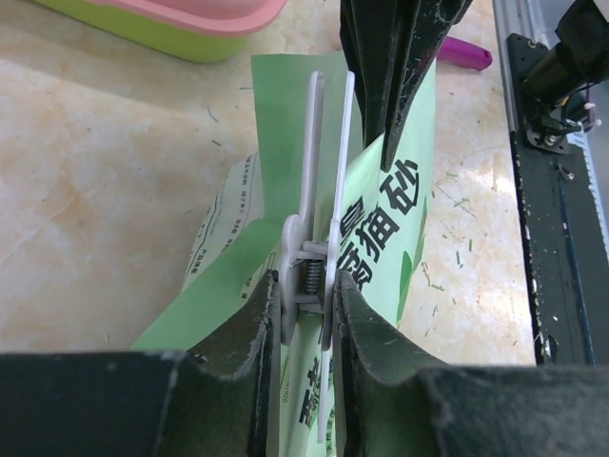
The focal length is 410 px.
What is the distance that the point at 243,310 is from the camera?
105mm

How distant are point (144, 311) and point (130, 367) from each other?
0.305m

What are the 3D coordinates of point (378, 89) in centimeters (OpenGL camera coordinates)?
(3.2, 6.0, -17.8)

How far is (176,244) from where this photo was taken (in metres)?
0.340

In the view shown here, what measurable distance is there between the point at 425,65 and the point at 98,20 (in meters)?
0.336

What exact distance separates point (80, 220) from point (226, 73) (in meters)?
0.204

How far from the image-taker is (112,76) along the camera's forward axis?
378 mm

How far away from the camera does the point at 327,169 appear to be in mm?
161

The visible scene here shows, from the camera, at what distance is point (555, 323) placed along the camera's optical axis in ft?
1.420

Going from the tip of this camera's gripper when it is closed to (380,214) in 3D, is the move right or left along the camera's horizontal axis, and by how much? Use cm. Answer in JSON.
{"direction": "right", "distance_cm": 3.9}

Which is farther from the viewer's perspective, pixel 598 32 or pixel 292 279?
pixel 598 32

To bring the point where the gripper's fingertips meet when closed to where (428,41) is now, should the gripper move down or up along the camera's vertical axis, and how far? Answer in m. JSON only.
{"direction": "up", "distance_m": 0.093}

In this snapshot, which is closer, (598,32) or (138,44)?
(138,44)

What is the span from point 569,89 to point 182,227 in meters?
0.504

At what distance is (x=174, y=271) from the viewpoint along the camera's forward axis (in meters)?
0.331

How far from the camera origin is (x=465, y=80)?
0.537 m

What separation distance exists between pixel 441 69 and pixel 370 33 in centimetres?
41.6

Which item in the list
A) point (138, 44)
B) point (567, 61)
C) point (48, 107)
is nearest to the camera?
point (48, 107)

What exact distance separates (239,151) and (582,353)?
0.413 meters

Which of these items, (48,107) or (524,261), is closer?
(48,107)

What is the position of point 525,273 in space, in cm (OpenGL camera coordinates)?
(24.6, -5.0, -45.1)

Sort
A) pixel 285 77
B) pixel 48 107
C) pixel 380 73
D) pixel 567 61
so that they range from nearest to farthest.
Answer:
pixel 380 73, pixel 285 77, pixel 48 107, pixel 567 61

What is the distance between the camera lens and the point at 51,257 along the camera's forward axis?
0.307 meters

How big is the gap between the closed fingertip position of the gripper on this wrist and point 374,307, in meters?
0.079

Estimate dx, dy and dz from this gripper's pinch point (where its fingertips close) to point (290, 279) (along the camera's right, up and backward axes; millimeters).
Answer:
(-6, 2, 9)

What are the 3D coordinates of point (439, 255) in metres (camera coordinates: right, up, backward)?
(0.138, -0.028, -0.419)

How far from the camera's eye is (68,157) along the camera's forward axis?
1.109ft
